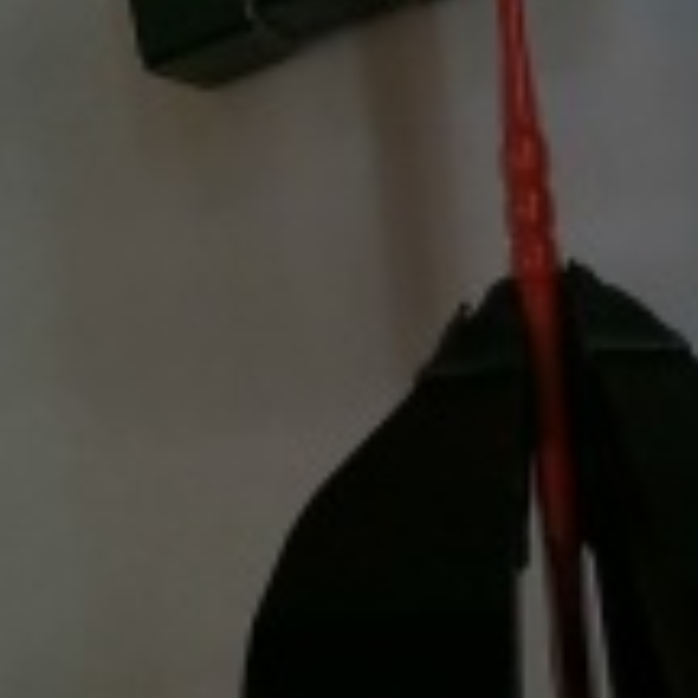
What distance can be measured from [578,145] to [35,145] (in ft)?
0.390

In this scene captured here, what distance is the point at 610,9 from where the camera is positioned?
0.207m

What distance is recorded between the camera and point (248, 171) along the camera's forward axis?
0.224 metres

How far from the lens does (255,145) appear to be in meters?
0.223

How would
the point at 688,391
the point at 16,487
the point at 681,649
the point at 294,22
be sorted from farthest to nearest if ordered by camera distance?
1. the point at 16,487
2. the point at 294,22
3. the point at 688,391
4. the point at 681,649

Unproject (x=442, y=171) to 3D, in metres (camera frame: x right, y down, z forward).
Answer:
(0.020, -0.029, 0.217)

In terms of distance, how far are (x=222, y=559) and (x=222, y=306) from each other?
0.137ft

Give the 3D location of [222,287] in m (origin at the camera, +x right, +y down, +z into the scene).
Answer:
(-0.027, -0.010, 0.228)

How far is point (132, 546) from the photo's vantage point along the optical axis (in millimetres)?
237

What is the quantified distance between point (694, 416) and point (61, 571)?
0.178 metres

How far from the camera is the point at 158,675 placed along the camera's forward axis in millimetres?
238

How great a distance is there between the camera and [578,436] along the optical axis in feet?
0.361

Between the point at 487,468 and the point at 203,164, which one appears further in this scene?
the point at 203,164

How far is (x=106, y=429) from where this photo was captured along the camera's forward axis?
0.235 m

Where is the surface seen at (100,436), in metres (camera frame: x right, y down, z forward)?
(-0.054, 0.014, 0.236)

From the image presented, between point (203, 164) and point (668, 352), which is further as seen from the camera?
point (203, 164)

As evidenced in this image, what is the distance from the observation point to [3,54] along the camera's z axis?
0.231 metres

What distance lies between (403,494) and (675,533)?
0.91 inches

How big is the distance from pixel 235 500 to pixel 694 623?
0.549 feet

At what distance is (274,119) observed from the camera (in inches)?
8.72

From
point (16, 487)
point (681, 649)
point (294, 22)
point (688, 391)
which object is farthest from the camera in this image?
point (16, 487)

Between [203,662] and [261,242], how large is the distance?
0.071 m

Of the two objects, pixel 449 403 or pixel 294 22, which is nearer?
pixel 449 403
